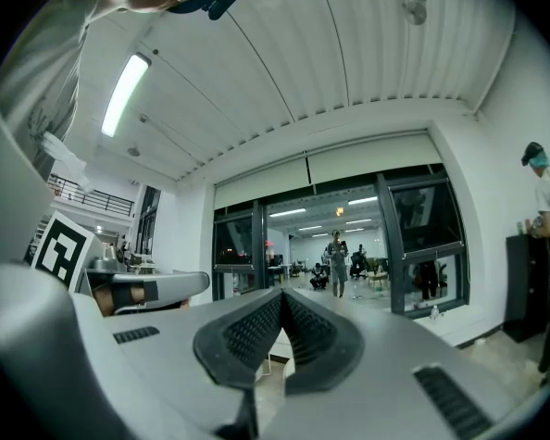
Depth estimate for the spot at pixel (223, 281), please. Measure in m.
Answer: 2.33m
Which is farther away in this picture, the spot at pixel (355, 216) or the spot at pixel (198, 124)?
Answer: The spot at pixel (355, 216)
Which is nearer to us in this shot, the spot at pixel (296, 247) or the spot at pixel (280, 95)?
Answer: The spot at pixel (280, 95)
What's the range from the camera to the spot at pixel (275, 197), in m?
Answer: 2.21m
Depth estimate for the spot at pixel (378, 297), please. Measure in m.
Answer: 2.64m
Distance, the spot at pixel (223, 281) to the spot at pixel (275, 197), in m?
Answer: 1.73m
